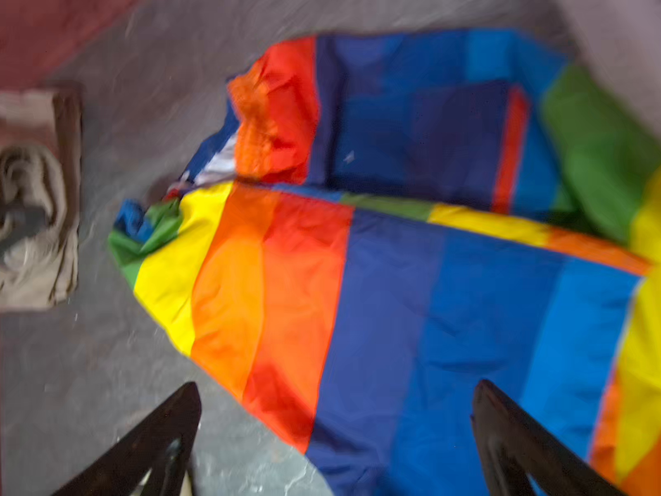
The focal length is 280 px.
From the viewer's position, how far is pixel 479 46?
202 millimetres

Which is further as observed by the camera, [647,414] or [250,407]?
[250,407]

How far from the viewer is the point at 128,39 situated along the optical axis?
39.1 centimetres

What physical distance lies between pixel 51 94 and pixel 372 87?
476 mm

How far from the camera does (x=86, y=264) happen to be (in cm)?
41.7

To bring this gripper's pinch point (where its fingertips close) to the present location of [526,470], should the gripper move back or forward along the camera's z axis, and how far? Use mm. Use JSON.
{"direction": "back", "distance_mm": 27}

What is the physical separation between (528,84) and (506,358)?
173 millimetres

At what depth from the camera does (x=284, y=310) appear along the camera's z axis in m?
0.241

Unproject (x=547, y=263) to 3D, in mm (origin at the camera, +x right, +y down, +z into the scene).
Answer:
(132, 9, 168)

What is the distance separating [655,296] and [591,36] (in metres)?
0.167

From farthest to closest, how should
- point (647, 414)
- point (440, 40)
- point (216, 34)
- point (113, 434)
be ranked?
point (113, 434) → point (216, 34) → point (440, 40) → point (647, 414)

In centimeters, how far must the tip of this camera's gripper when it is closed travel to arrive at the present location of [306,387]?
16.3

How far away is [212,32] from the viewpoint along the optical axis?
329 mm

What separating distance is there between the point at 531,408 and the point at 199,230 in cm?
28.6

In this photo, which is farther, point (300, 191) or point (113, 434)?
point (113, 434)

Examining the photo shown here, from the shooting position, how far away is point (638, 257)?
6.14 inches

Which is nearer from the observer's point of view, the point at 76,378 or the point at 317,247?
the point at 317,247

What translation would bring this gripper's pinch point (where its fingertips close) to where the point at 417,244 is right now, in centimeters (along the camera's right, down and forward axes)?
(6.2, -5.1, 10.3)

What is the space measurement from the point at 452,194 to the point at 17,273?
0.579 metres

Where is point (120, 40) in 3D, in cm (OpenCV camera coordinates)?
(-30.5, -28.3, 39.8)

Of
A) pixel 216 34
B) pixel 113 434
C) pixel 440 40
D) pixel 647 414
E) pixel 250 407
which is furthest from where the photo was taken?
pixel 113 434

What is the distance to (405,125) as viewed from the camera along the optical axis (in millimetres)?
226

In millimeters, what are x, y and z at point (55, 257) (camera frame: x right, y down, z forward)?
(-403, 12, 409)

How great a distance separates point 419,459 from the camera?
20.6cm

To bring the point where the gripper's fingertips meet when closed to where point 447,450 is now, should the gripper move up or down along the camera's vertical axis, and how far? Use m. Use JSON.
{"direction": "down", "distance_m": 0.084}

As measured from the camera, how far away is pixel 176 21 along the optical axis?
35.3 cm

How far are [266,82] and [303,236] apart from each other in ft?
0.508
